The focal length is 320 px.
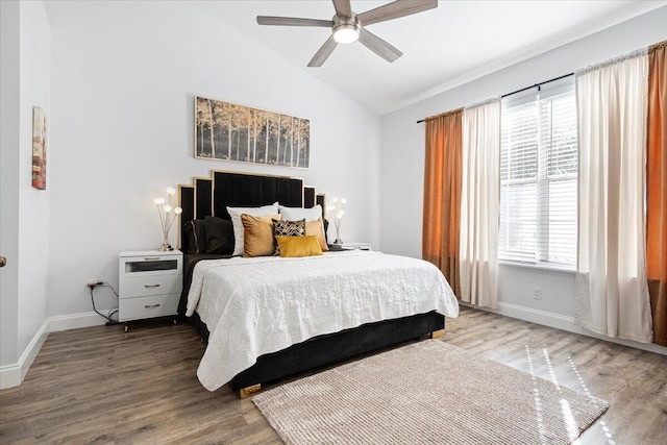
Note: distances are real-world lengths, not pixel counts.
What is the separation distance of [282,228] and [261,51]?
2.41 m

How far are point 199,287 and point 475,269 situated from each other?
118 inches

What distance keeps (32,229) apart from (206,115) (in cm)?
199

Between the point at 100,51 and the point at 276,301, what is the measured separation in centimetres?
315

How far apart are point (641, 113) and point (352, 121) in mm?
3311

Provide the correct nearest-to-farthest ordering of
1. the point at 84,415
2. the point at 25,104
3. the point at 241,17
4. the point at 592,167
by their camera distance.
the point at 84,415 < the point at 25,104 < the point at 592,167 < the point at 241,17

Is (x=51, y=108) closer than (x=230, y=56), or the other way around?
(x=51, y=108)

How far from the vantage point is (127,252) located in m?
3.07

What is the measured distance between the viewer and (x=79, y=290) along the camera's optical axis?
10.1 ft

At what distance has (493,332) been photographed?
9.89ft

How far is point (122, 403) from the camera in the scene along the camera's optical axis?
5.83 feet

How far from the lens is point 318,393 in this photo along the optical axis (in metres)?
1.88

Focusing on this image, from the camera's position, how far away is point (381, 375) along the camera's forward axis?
2107 millimetres

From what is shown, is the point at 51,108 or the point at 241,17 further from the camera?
the point at 241,17

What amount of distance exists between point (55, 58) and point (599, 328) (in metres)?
5.45

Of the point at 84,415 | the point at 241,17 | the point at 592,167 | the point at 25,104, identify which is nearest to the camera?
the point at 84,415

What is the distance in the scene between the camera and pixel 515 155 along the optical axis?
140 inches

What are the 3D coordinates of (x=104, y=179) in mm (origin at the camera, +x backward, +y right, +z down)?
(-3197, -2282, -426)

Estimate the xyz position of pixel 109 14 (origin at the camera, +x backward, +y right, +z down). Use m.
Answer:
(-3.18, -2.22, -2.07)

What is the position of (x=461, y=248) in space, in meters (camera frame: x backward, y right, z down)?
(-3.94, 1.57, 0.32)

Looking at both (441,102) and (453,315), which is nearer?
(453,315)

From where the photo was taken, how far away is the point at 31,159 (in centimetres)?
228

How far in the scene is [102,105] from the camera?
10.4ft
